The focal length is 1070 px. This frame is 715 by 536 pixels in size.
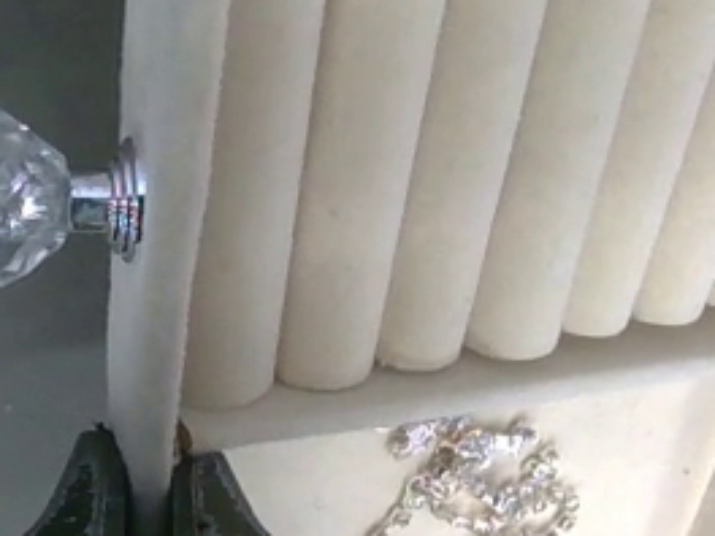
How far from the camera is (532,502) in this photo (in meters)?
0.215

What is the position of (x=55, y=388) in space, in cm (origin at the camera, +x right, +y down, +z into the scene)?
(-6.9, 2.7, 23.4)

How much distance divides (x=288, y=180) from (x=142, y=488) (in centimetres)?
5.6

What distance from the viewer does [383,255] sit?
0.170m

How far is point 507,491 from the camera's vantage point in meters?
0.211

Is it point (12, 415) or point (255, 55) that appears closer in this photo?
point (255, 55)

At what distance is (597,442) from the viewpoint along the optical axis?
218 mm

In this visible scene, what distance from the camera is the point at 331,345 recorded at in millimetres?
172

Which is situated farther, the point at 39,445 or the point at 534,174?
the point at 39,445

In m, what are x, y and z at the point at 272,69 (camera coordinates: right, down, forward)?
(-0.012, -0.027, 0.148)

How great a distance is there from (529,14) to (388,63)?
2.4 centimetres

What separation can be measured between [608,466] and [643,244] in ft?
0.164

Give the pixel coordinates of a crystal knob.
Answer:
[20, 193]

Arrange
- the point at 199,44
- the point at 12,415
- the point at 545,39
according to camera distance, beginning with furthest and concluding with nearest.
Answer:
the point at 12,415
the point at 545,39
the point at 199,44

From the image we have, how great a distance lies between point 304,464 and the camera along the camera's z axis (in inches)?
7.26

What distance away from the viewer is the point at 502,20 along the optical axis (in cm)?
16.5

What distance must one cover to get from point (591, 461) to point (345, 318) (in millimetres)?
74

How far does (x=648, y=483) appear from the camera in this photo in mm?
230
